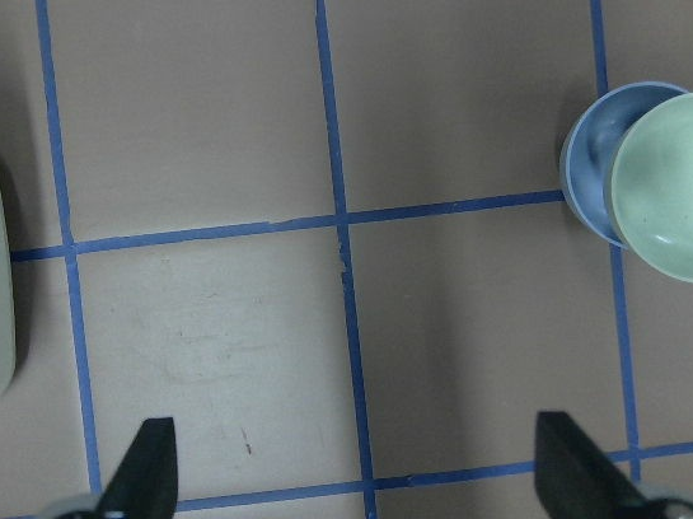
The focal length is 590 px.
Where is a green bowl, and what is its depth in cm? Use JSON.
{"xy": [656, 187], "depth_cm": 49.9}
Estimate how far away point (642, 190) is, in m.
0.501
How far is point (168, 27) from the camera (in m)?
0.513
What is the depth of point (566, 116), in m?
0.520
